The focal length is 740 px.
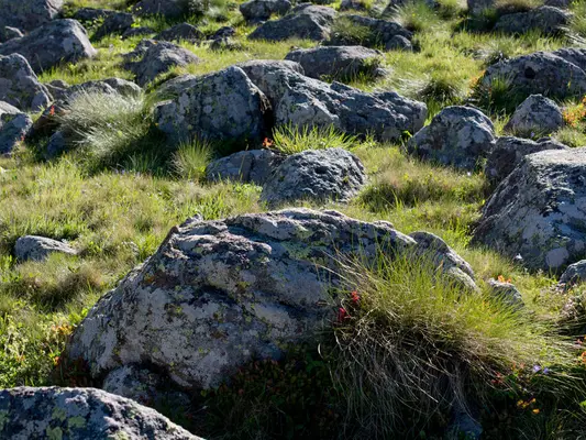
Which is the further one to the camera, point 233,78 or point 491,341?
point 233,78

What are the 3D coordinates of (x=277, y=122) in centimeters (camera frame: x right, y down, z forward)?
(-24, -154, 1175)

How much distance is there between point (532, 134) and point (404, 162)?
6.75 feet

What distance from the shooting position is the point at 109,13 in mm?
22462

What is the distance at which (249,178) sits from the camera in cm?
1033

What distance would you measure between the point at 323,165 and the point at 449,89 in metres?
5.11

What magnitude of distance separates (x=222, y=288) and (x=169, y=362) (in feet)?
2.02

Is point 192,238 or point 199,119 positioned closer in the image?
point 192,238

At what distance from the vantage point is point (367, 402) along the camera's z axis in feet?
15.6

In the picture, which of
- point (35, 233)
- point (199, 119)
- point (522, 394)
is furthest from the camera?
point (199, 119)

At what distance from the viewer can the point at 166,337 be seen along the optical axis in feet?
16.7

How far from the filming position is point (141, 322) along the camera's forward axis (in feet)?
17.0

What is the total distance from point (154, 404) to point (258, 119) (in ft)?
25.0

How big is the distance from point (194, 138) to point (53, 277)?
4.88 m

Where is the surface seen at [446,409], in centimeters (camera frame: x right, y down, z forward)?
(100, 123, 480)

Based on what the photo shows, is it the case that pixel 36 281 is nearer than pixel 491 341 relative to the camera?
No

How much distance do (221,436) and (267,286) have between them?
1051 mm

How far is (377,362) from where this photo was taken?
15.7ft

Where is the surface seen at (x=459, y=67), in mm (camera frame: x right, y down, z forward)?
(3314, -3039, 14756)

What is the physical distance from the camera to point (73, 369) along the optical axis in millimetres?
5525

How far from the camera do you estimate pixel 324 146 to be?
34.2ft

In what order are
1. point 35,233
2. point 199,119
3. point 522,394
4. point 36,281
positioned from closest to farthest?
1. point 522,394
2. point 36,281
3. point 35,233
4. point 199,119

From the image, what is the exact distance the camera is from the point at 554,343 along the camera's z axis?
204 inches
